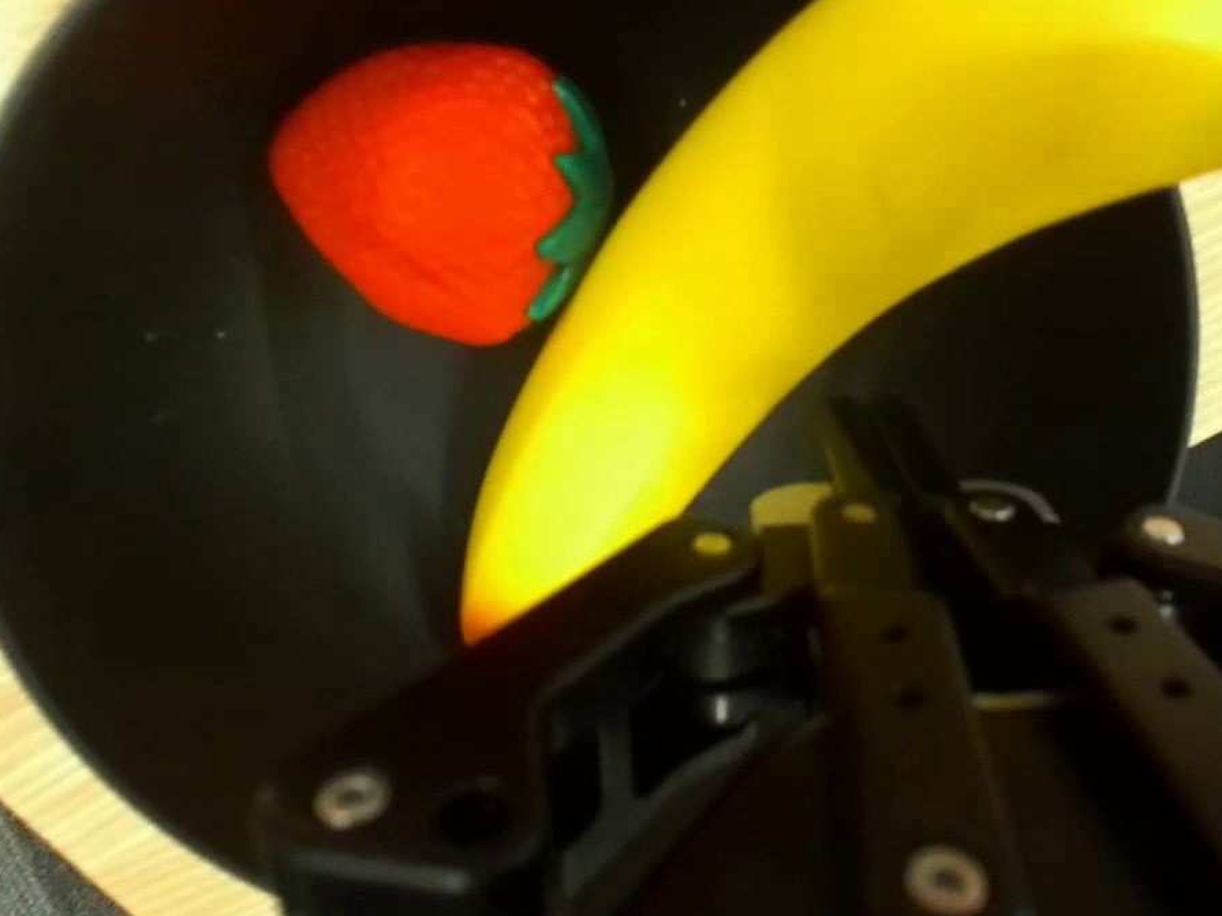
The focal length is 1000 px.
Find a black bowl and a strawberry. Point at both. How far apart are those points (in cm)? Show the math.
Black bowl: pixel (213, 441), depth ≈ 18.0 cm
Strawberry: pixel (437, 152), depth ≈ 16.1 cm
Offset across the image ≈ 6.5 cm
Depth offset = 18.0 − 16.1 = 1.9 cm
Distance = √(offset across the image² + depth offset²) = √(6.5² + 1.9²) = 6.8 cm
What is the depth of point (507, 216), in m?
0.17
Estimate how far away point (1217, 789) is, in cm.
7.5
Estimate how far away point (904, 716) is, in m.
0.08
